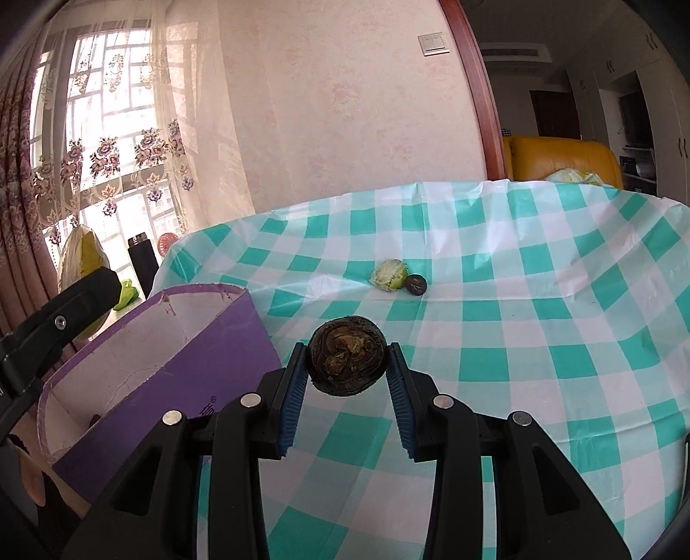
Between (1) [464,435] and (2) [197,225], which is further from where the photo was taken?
(2) [197,225]

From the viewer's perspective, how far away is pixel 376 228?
53.2 centimetres

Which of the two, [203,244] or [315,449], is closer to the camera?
[315,449]

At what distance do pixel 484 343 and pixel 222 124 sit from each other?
1079mm

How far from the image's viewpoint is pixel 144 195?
2.919 ft

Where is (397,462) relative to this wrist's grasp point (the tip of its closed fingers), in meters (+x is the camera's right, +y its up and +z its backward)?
(0.041, -0.112, -0.055)

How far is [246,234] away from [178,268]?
0.607ft

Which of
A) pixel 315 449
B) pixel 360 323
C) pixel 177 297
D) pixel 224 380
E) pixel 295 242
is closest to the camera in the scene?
pixel 360 323

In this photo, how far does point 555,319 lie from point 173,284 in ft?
2.087

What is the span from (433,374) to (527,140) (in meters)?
1.482

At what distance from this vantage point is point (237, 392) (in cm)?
25.5

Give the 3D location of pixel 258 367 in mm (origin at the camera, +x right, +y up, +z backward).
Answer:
(-103, -96, -289)

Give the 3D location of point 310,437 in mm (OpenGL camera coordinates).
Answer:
(-36, -147, -227)

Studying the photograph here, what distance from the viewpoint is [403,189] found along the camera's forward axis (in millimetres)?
514

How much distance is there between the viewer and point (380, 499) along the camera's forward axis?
15.5 cm

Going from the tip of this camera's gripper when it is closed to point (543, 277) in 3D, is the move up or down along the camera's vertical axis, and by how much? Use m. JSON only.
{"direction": "up", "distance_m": 0.050}

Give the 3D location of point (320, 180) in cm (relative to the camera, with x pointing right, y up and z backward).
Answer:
(-10.6, 42.4, -100.4)

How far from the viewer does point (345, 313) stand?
0.435 meters

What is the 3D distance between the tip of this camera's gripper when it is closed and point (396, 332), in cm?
24.0

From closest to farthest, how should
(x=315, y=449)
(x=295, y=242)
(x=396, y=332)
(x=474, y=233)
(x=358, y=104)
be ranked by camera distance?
1. (x=315, y=449)
2. (x=396, y=332)
3. (x=474, y=233)
4. (x=295, y=242)
5. (x=358, y=104)

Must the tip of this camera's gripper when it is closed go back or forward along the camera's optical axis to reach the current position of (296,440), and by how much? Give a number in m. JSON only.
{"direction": "forward", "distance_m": 0.096}

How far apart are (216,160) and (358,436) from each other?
1.084m

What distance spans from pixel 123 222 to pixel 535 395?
1537 millimetres

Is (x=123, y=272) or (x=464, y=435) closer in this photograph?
(x=464, y=435)

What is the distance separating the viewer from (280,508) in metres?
0.157

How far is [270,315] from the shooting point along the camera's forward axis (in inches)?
19.08

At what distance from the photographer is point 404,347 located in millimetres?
323
